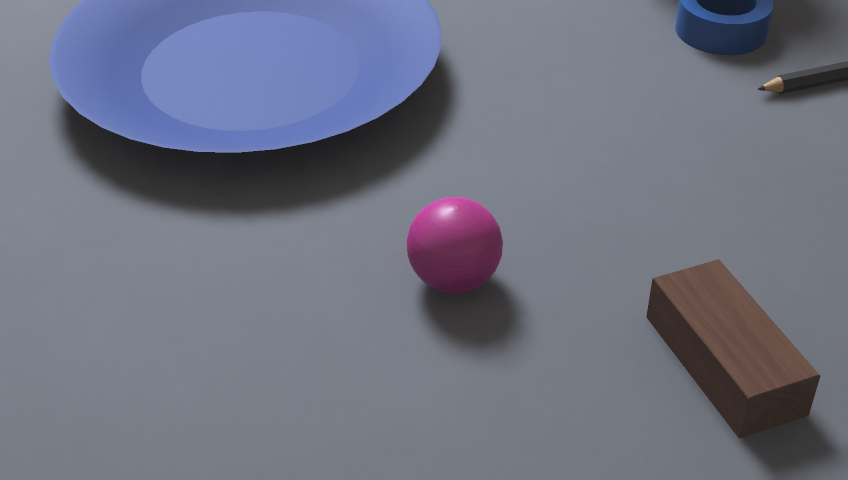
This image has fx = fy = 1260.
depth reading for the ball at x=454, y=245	50.3 centimeters.
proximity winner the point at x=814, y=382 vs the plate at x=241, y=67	The point at x=814, y=382.
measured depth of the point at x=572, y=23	69.4 centimeters.
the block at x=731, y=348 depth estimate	47.3 centimeters.
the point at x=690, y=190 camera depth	58.2 centimeters.
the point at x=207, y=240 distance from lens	55.6 centimeters.
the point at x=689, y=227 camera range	56.2 centimeters.
